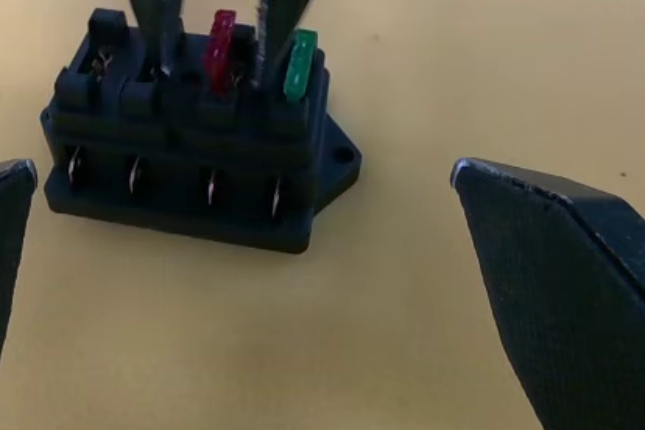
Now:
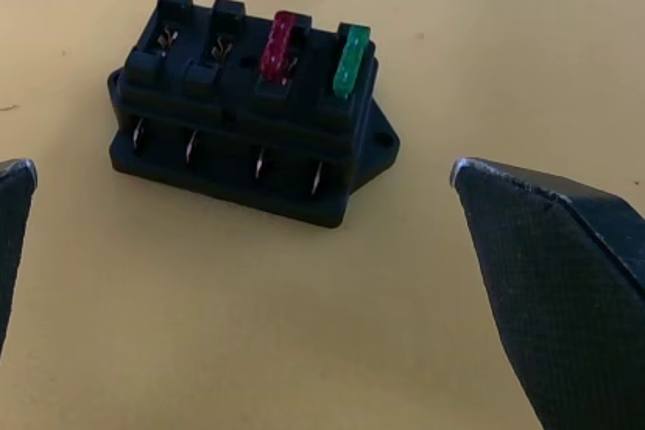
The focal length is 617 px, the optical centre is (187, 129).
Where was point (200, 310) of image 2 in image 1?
[157, 363]
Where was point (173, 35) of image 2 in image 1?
[108, 58]
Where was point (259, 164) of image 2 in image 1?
[211, 188]
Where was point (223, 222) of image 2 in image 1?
[178, 260]
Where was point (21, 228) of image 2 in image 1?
on the gripper
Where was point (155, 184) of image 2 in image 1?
[101, 226]
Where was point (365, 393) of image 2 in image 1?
out of view
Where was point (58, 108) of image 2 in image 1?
out of view
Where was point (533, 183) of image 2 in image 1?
on the gripper
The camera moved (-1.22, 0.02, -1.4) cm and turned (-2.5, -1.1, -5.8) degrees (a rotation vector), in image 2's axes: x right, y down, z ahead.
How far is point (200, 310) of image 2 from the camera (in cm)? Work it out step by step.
In image 1: (157, 363)
Lens distortion: small
With the camera's turn undone = (157, 363) rotated by (2.5, 1.1, 5.8) degrees = (147, 329)
Disparity in x = 147 − 200 = -53 px
Pixels from centre = 147 − 187 = -40 px
Depth = (focal length × move right − pixels from centre × move ahead) ÷ disparity = (617 × (-1.22) − (-40) × (-1.4)) ÷ (-53) = (-752.74 − 56) ÷ (-53) = -808.74 ÷ (-53) = 15.3 cm
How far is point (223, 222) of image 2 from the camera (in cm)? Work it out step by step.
In image 1: (178, 260)
Lens distortion: small
With the camera's turn undone = (178, 260) rotated by (2.5, 1.1, 5.8) degrees = (178, 231)
Disparity in x = 178 − 223 = -45 px
Pixels from centre = 178 − 187 = -9 px
Depth = (focal length × move right − pixels from centre × move ahead) ÷ disparity = (617 × (-1.22) − (-9) × (-1.4)) ÷ (-45) = (-752.74 − 12.6) ÷ (-45) = -765.34 ÷ (-45) = 17.0 cm
